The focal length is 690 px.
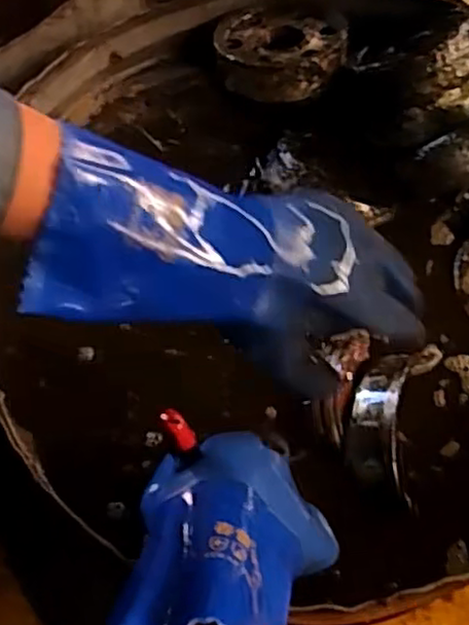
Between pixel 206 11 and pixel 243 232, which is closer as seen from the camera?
pixel 243 232

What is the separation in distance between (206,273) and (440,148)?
275 millimetres

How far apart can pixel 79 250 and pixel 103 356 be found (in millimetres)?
203

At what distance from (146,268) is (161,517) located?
124 millimetres

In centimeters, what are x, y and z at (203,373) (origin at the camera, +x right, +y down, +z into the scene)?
(-2.3, 4.7, 52.2)

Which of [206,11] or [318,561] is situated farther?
[206,11]

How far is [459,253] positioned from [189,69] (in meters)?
0.316

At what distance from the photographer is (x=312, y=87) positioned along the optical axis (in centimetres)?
60.1

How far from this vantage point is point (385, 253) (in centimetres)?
41.8

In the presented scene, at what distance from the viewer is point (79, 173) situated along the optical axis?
33.2cm

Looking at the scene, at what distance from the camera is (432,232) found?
1.862 ft

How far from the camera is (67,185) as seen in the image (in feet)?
1.089

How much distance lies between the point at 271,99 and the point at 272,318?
0.301 m

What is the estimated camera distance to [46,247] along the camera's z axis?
341 millimetres

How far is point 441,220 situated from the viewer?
0.570 m

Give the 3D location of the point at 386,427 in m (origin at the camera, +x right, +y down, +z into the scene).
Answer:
(0.108, 0.082, 0.480)

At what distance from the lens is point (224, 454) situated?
36.9 centimetres

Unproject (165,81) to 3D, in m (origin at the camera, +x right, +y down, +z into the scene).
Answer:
(-0.065, -0.219, 0.672)

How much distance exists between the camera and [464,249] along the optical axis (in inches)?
21.71

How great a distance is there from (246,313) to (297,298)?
3.2cm
